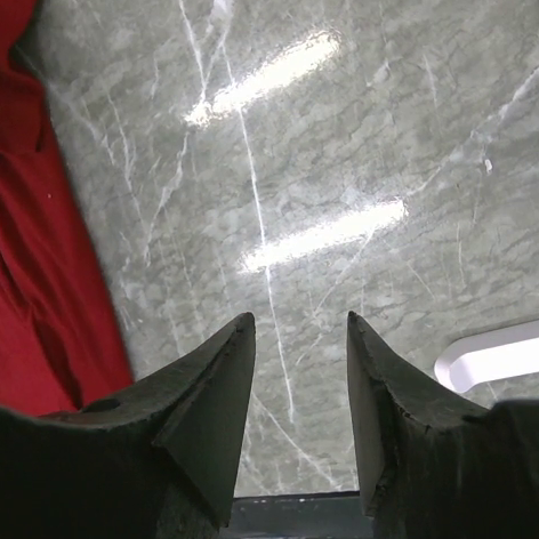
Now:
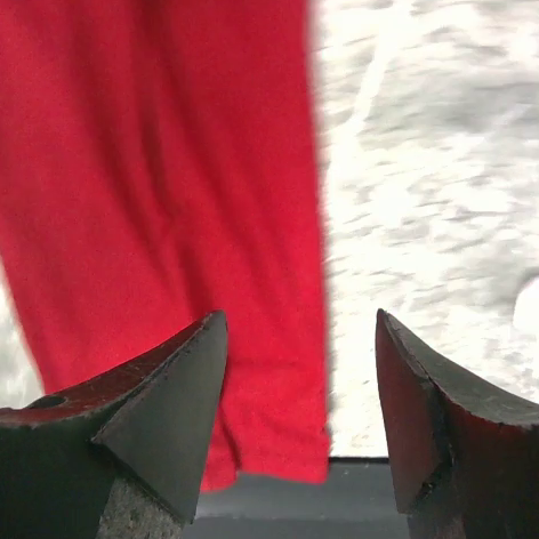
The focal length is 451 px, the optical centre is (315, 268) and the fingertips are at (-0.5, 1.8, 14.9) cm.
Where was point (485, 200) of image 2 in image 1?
[384, 297]
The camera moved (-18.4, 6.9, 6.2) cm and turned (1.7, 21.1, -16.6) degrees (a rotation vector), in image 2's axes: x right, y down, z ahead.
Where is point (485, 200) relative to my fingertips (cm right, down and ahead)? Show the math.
Same point in image 1: (384, 297)
Lens distortion: small
With the camera's turn undone = (384, 297) rotated by (-1.7, -21.1, 16.6) degrees = (205, 305)
Parallax in x = 205 - 485 = -280 px
Pixels from centre = 205 - 315 = -110 px
Depth = (focal length * move right - pixels from centre * move ahead) / parallax = (451 * (-18.4) - (-110) * 6.2) / (-280) = (-8298.4 - (-682)) / (-280) = -7616.4 / (-280) = 27.2 cm
Right of the camera = (x - centre x) * depth / focal length = (485 - 315) * 27.2 / 451 = 10.3 cm
Down from the camera = (y - centre y) * depth / focal length = (200 - 268) * 27.2 / 451 = -4.1 cm
From the fingertips = (right, down, depth) - fingertips = (10.3, -4.1, 27.2) - (-0.5, 1.8, 14.9) = (10.8, -5.9, 12.3) cm
Would the fingertips close on that exact spot? no
